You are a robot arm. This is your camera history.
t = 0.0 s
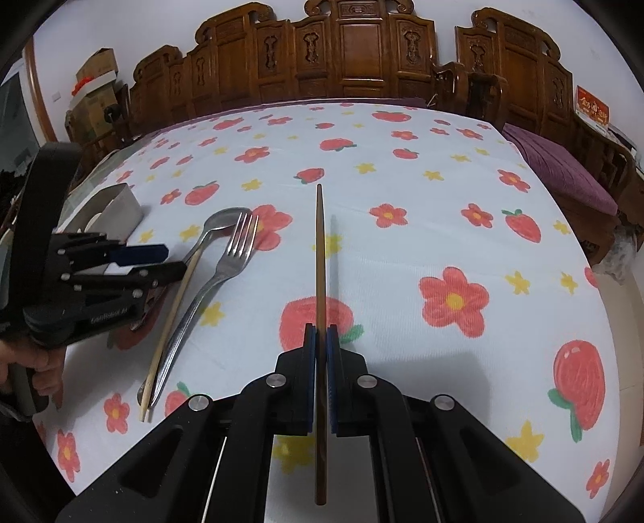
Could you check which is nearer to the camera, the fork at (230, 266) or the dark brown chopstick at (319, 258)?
The dark brown chopstick.

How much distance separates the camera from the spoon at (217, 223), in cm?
22.3 cm.

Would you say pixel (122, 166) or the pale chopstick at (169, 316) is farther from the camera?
Pixel (122, 166).

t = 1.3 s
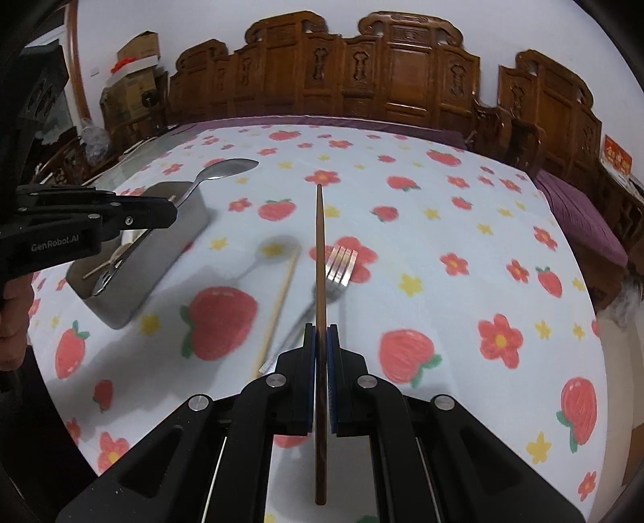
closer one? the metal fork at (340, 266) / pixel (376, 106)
The metal fork at (340, 266).

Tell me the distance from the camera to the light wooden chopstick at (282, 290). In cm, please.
23.1 cm.

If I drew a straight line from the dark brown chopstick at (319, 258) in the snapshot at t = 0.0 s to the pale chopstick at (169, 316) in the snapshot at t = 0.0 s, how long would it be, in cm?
12.8 cm.

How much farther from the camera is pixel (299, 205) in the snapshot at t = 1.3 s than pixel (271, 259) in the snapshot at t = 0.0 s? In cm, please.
12.9 cm.

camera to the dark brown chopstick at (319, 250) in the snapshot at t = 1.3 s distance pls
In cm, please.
15.6 cm.

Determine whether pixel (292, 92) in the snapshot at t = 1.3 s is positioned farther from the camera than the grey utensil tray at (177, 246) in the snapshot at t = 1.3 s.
Yep.

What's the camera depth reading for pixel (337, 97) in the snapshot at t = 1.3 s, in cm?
105.0 cm.

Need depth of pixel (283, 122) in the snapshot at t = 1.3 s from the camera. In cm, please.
104.2 cm.

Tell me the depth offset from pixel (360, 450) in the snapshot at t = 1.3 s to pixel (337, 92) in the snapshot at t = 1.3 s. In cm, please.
89.6 cm.

